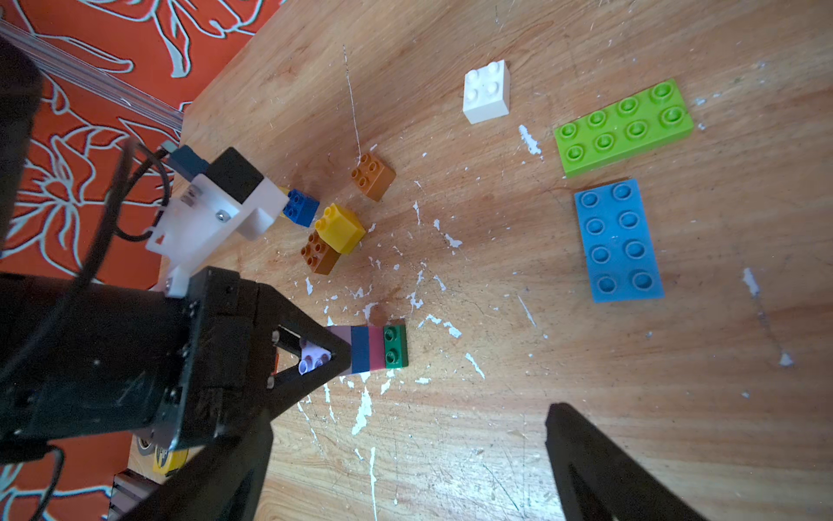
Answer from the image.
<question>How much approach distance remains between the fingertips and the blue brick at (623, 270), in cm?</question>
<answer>8.1 centimeters</answer>
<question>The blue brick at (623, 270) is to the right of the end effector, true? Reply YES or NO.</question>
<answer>YES</answer>
